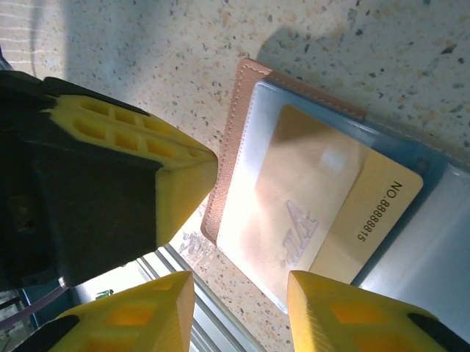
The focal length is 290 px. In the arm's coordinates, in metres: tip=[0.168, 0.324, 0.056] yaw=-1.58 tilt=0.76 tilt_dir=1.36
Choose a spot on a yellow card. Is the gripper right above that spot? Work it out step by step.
Yellow card: pixel (330, 213)
Where the gripper would land: (299, 242)
Gap right in the picture ≈ 0.012 m
Gap up in the picture ≈ 0.017 m
Picture right, in the arm's axes = (cos(yaw), sin(yaw)) = (cos(-1.58), sin(-1.58)) = (-0.009, -1.000)
Picture up, in the arm's axes = (-sin(yaw), cos(yaw)) = (1.000, -0.009)
Move = gap right × picture right + gap up × picture up = 0.012 × (-0.009, -1.000) + 0.017 × (1.000, -0.009) = (0.017, -0.012) m
Target = tip + move = (0.168, 0.324) + (0.017, -0.012) = (0.185, 0.312) m
Length of the move = √(0.017² + (-0.012)²) = 0.021 m
Lined up (within 0.02 m)? 0.021 ≥ 0.02, so no
